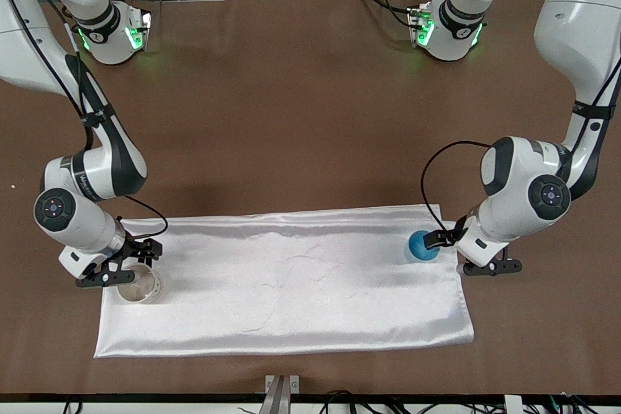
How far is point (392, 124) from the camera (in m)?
1.18
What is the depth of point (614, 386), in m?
0.94
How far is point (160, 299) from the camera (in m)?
1.02
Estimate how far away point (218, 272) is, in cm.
104.5
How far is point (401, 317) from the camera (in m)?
1.00
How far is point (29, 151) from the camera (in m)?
1.18
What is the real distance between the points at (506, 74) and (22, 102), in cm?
147.2
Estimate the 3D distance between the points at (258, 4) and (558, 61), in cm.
93.3
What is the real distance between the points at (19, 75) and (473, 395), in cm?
111.6
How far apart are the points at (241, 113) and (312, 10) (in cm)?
42.4
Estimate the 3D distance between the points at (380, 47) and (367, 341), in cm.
86.9
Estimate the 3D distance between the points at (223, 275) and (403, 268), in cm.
45.7
